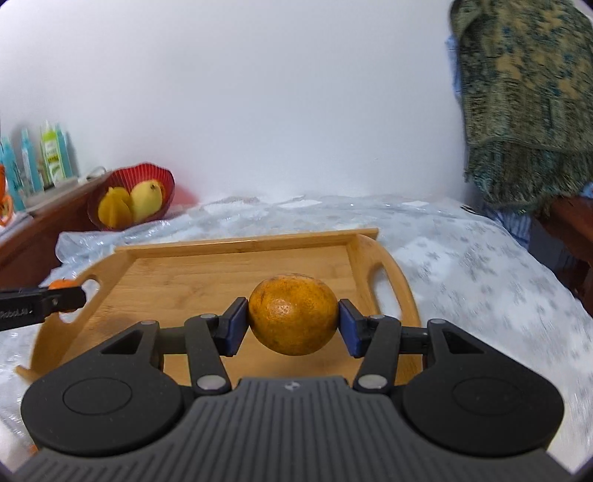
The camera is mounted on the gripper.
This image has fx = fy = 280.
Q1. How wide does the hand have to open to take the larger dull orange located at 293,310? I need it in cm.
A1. 4.3 cm

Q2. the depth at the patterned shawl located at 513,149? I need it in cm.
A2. 41.5 cm

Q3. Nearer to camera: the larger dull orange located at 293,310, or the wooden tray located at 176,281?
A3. The larger dull orange

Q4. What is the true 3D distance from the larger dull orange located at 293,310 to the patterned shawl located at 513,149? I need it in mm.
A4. 581 mm

